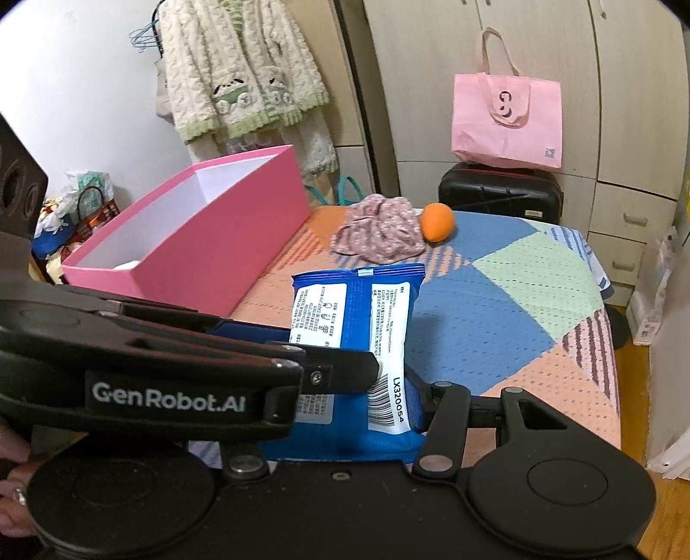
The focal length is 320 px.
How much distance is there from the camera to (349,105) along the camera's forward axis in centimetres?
108.1

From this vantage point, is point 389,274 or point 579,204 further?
point 579,204

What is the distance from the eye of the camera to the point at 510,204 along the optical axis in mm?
724

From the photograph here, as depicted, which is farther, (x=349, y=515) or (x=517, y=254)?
(x=517, y=254)

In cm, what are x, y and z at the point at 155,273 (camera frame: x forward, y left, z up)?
(22.6, 14.7, 2.1)

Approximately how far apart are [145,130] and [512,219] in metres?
1.53

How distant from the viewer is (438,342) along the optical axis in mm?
238

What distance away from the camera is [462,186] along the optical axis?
0.79 meters

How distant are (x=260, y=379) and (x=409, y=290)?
0.352 ft

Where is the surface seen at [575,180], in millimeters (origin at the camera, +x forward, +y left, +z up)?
(751, -736, 372)

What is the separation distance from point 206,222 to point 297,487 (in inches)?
10.67

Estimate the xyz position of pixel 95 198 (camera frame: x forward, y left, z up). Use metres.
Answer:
(0.979, 0.991, 0.411)

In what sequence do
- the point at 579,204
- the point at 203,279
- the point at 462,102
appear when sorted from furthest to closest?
the point at 579,204 > the point at 462,102 > the point at 203,279

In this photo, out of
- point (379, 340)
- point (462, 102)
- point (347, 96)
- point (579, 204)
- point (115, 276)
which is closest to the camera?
point (379, 340)

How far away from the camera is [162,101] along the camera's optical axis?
3.599 feet

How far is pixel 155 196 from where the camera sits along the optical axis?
16.08 inches

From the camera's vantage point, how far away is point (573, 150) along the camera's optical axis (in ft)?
2.28

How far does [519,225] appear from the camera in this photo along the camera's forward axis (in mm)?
344

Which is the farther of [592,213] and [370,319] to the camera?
[592,213]

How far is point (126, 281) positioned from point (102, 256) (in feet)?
0.64

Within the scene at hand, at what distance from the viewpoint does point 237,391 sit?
0.07m

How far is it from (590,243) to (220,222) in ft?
3.72

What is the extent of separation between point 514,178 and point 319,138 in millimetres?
777
